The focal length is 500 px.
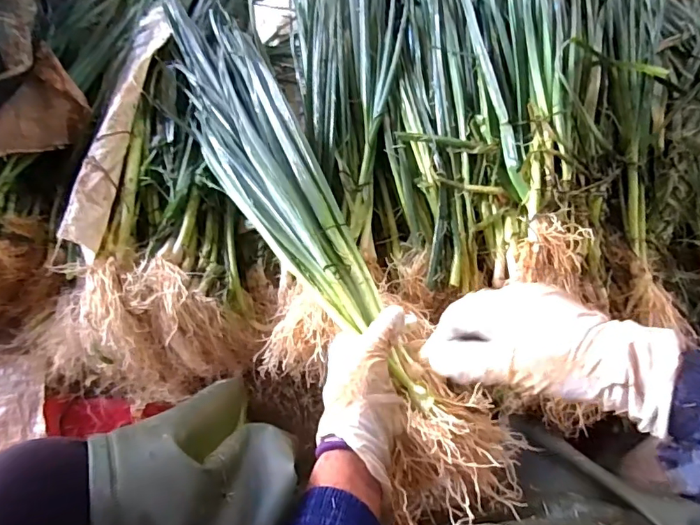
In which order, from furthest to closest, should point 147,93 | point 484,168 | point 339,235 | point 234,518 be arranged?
1. point 147,93
2. point 484,168
3. point 339,235
4. point 234,518

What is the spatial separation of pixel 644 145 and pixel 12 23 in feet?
2.989

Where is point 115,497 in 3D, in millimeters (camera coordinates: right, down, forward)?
(-121, 121, 263)

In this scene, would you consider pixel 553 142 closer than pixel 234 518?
No

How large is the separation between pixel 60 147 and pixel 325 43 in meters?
0.445

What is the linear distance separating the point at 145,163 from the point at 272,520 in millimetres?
521

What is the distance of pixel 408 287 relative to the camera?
56.2 centimetres

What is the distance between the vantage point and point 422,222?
607 millimetres

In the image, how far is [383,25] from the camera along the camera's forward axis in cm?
72.7

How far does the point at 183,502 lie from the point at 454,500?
181 mm

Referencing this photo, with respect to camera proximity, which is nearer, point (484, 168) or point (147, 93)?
point (484, 168)

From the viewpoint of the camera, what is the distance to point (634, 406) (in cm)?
28.2

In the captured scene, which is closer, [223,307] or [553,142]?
[553,142]

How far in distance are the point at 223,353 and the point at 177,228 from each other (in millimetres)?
172

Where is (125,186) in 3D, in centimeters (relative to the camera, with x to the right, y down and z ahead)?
(-29.4, -10.0, 65.3)

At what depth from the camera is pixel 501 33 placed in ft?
2.093

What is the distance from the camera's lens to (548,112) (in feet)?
1.884

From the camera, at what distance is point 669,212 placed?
62.4 cm

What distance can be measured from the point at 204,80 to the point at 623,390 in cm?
67.4

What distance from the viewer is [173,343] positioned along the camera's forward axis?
60.9 cm

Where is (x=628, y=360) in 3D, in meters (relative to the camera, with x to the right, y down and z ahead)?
(0.158, 0.055, 0.281)

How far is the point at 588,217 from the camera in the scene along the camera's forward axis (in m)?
0.548

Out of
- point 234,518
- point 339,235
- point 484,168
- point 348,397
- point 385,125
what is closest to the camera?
point 234,518
